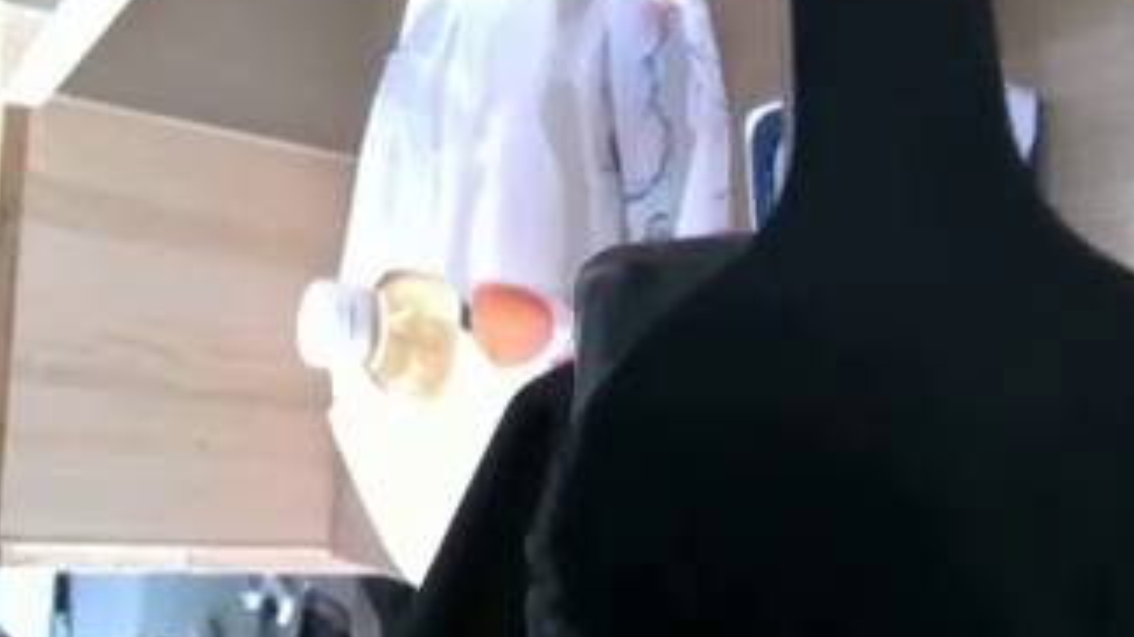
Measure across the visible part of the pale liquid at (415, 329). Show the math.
Physical size ~ 5.6 cm
Edge pixels: (410, 396), (421, 274)
Size in the image = sqrt((421 - 410)**2 + (396 - 274)**2) = 122 px
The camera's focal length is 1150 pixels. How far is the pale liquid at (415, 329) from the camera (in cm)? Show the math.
Depth = focal length * physical size / size in the image = 1150 * 5.6 / 122 = 52.8 cm
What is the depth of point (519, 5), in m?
0.622
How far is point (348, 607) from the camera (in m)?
2.115
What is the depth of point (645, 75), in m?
0.616
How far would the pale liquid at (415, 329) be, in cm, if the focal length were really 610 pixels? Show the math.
Depth = focal length * physical size / size in the image = 610 * 5.6 / 122 = 28.0 cm
